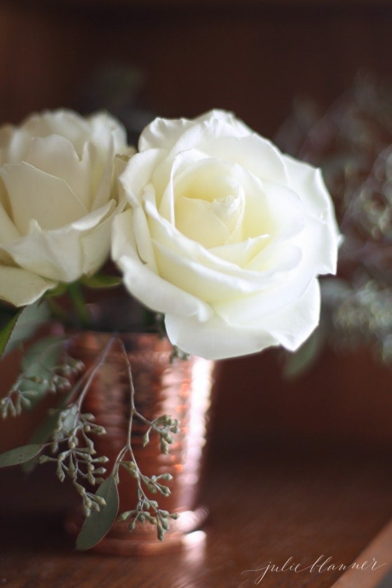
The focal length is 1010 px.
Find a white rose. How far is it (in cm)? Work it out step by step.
Position in the image: (225, 236)
Edges: (163, 119), (288, 349)
Apparent size = sqrt((288 - 163)^2 + (349 - 119)^2) = 262 px
Physical size: about 11.1 cm
Distance = focal length * physical size / apparent size = 1010 * 11.1 / 262 = 42.8 cm
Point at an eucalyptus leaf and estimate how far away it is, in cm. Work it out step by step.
Position in the image: (99, 517)
Edges: (83, 550), (113, 477)
Apparent size = sqrt((113 - 83)^2 + (550 - 477)^2) = 79 px
Physical size: about 3.4 cm
Distance = focal length * physical size / apparent size = 1010 * 3.4 / 79 = 43.5 cm
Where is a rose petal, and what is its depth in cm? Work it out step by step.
Position in the image: (215, 337)
Edges: (167, 330), (277, 344)
Apparent size = sqrt((277 - 167)^2 + (344 - 330)^2) = 111 px
Physical size: about 4.6 cm
Distance = focal length * physical size / apparent size = 1010 * 4.6 / 111 = 41.9 cm
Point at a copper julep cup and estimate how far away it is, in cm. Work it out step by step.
Position in the image: (152, 403)
Edges: (136, 332), (159, 551)
Apparent size = sqrt((159 - 136)^2 + (551 - 332)^2) = 220 px
Physical size: about 10.7 cm
Distance = focal length * physical size / apparent size = 1010 * 10.7 / 220 = 49.1 cm
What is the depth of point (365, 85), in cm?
64.4
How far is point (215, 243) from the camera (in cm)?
43.1
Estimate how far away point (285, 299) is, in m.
0.43
